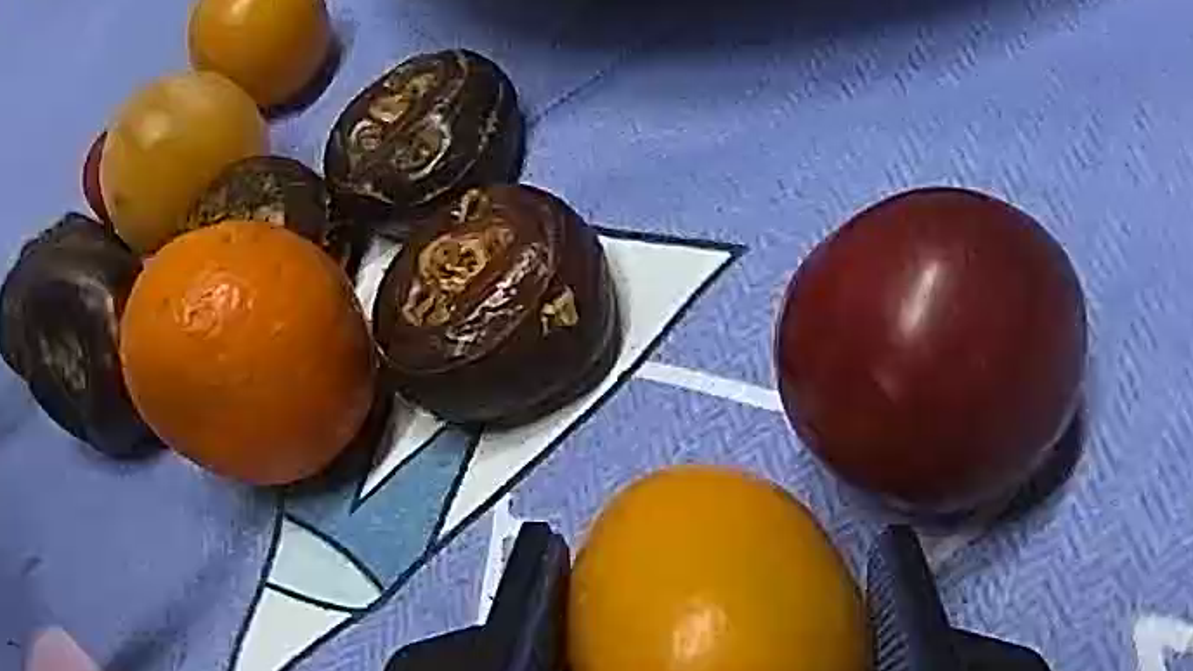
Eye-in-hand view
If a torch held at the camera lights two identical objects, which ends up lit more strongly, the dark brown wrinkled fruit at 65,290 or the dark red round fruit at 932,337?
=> The dark red round fruit.
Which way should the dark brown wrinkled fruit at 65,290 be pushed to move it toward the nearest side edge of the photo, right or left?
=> Left.
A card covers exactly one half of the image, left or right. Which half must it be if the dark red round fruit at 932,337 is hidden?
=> Right.
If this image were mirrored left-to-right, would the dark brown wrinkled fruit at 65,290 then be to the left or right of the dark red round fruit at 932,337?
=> Right.
